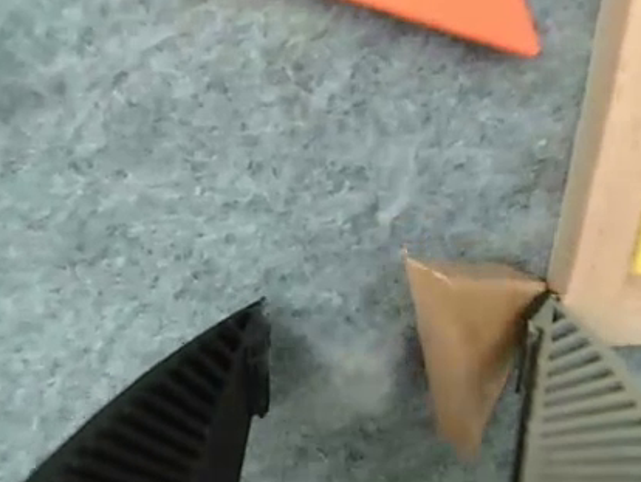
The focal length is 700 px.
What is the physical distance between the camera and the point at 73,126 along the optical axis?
100mm

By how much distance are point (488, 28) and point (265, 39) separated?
1.17 inches

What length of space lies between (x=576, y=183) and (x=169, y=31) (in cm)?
6.4

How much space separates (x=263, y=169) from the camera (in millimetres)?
106

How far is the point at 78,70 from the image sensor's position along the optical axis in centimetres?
9.6

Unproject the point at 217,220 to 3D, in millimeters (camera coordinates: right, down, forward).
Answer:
(-16, -3, 110)

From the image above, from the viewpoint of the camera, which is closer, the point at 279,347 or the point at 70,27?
the point at 70,27

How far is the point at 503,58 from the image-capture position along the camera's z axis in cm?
10.0

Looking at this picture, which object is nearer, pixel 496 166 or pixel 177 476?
pixel 177 476

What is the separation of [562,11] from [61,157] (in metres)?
0.075

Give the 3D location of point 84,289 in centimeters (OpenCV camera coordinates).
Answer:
(-3.9, 0.8, 11.5)

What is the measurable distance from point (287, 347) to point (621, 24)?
2.90 inches

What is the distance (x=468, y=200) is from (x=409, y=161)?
1.2 centimetres

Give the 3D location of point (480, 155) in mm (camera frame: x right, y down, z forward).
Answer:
(25, -13, 108)

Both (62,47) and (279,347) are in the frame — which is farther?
(279,347)

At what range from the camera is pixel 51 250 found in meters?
0.111

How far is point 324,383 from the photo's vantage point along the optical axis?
0.428 ft

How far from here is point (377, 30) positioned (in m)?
0.096

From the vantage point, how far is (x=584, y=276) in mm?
111

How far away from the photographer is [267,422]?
0.442 feet

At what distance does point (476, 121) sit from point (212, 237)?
0.045 metres
